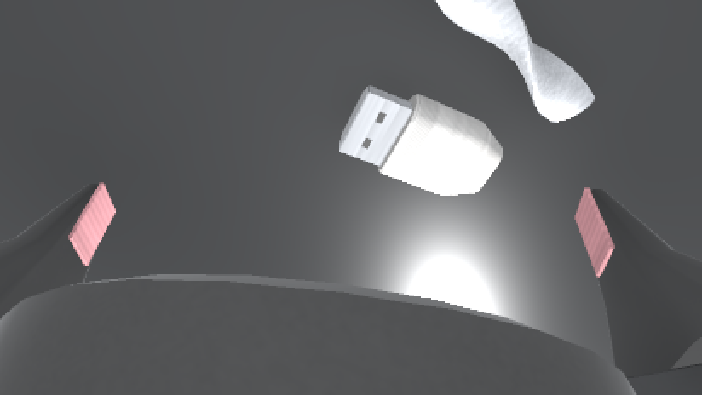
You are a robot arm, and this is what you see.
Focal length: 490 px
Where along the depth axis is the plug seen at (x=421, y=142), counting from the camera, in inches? approximately 3.5 in
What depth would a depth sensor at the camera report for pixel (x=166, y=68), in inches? approximately 3.5 in
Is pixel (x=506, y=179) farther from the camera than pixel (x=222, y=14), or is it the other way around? pixel (x=506, y=179)
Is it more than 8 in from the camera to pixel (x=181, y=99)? no
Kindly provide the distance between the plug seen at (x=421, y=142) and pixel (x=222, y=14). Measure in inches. approximately 1.7 in
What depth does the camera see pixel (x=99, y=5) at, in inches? approximately 3.2 in
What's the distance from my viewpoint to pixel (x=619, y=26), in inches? approximately 3.1 in
